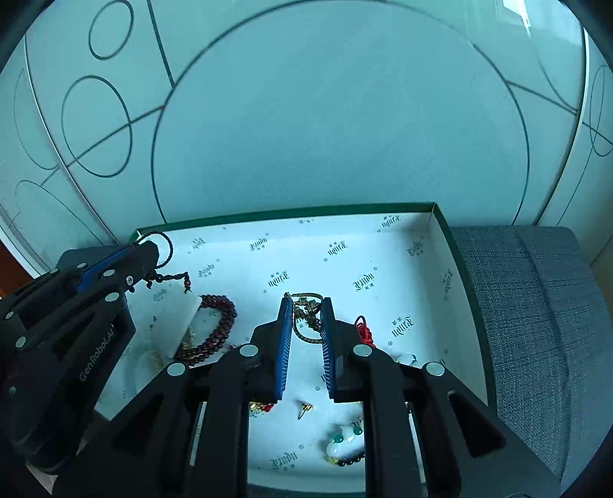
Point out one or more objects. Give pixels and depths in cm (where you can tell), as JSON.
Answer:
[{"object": "red knotted cord", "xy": [364, 330]}, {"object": "green-rimmed box", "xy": [287, 213], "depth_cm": 21.2}, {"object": "small gold pin", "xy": [305, 408], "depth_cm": 13.1}, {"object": "dark red bead bracelet", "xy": [217, 326]}, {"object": "white slab pendant", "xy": [184, 314], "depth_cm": 16.0}, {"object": "bronze chain necklace", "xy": [307, 333]}]

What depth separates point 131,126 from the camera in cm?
17.8

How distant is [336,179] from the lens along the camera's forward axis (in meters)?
0.228

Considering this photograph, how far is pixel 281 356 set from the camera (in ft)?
0.260

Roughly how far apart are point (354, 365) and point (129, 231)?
1.298 ft

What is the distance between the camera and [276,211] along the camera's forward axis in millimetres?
214

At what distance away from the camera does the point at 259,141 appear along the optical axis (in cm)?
20.1

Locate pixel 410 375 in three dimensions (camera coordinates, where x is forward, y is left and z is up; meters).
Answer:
(0.069, -0.036, -0.044)

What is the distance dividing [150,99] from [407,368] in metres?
0.281

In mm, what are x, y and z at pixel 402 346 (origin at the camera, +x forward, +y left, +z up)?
(150, -69, -69)

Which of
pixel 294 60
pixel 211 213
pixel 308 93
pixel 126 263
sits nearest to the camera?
pixel 126 263

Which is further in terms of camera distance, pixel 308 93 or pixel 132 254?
pixel 308 93

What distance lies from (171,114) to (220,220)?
0.122m

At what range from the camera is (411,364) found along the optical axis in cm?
14.0

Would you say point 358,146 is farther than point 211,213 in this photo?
No

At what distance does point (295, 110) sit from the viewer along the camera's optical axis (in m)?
0.176

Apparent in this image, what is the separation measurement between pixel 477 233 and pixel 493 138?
104 mm

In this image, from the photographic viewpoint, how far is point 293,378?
0.147 meters
